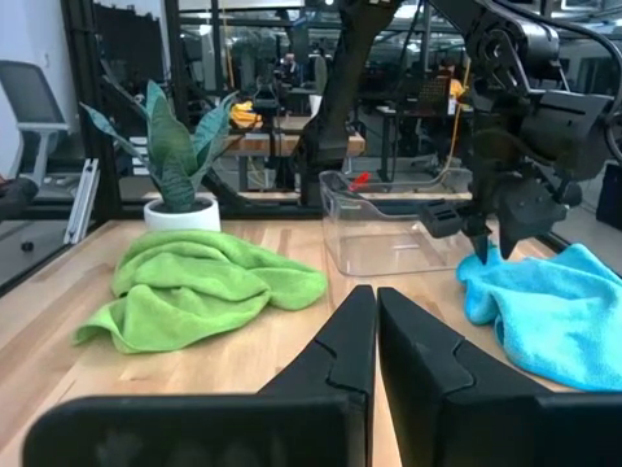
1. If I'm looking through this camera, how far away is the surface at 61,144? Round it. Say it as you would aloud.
Two hundred eighty-four centimetres.
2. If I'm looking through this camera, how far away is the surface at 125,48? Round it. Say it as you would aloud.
Two hundred eighty-nine centimetres.
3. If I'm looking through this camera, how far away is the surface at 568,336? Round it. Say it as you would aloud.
Thirty-eight centimetres.
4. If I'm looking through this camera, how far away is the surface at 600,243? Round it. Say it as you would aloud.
Two hundred ninety-seven centimetres.
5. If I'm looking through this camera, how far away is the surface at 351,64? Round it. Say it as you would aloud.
Sixty-two centimetres.
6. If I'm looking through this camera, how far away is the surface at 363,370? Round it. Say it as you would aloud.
Six centimetres.
